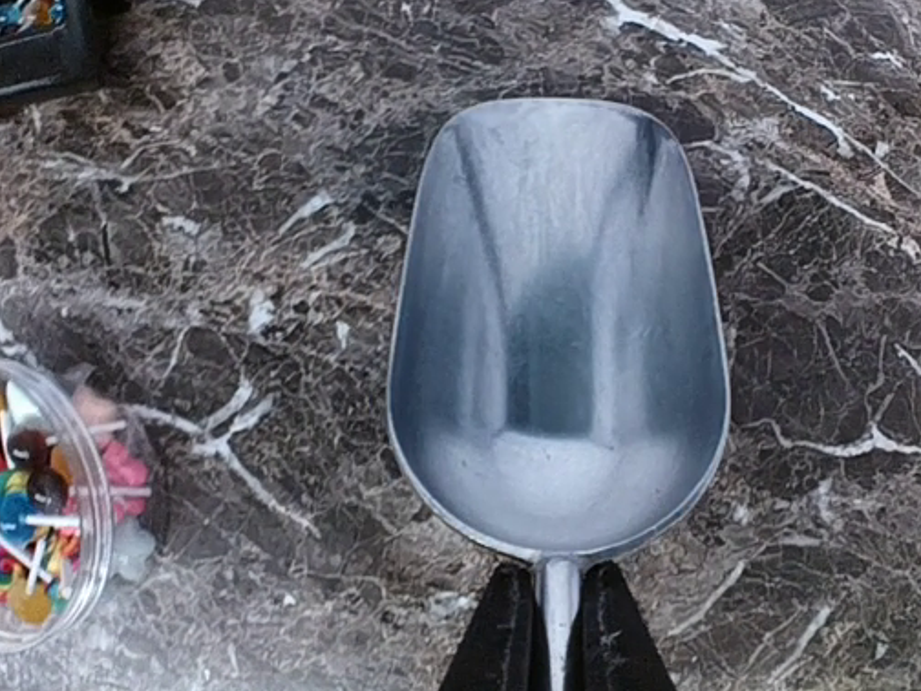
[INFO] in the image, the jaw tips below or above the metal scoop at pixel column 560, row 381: Below.
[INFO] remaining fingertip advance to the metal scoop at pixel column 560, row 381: 0.039 metres.
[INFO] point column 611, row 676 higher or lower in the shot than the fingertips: Lower.
